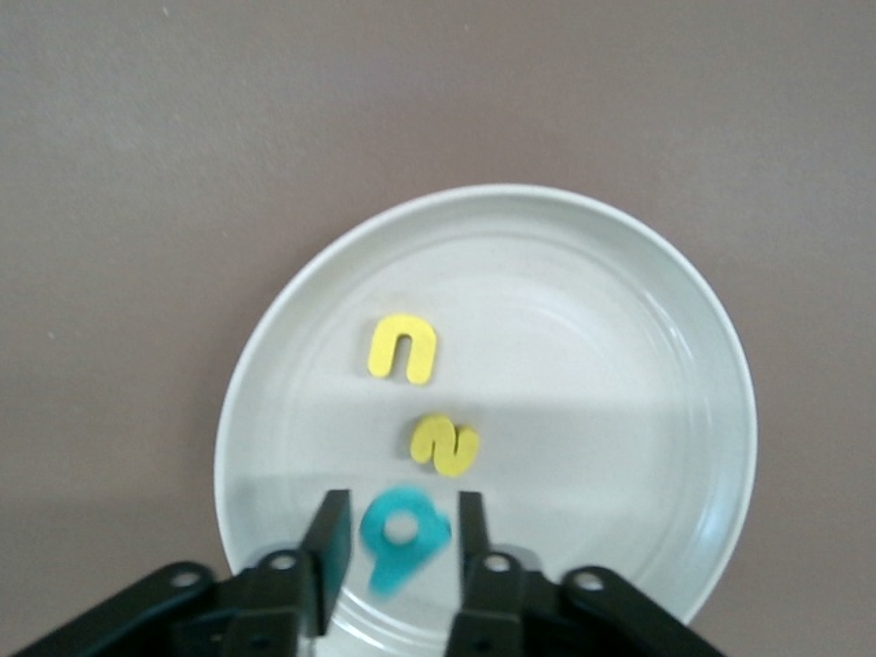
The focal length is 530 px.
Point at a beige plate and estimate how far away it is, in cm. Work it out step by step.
Pixel: (616, 344)
Edges: (217, 455), (751, 379)
Span in pixels = sqrt((751 - 217)^2 + (455 - 379)^2) = 539 px
Actual span ≈ 19.2 cm
Depth = focal length * actual span / span in pixels = 530 * 19.2 / 539 = 18.9 cm
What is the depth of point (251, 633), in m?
0.09
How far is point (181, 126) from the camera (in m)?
0.18
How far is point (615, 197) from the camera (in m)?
0.21
